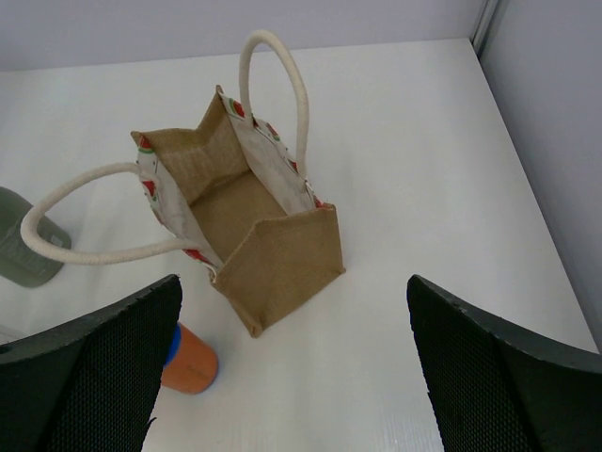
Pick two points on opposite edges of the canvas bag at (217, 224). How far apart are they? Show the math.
Real span ≈ 25.4 cm
Opposite edges: (145, 132), (288, 313)
Span in pixels = √((288 − 145)² + (313 − 132)²) = 231 px
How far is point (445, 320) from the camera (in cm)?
11.0
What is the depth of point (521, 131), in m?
0.57
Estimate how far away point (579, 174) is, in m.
0.45
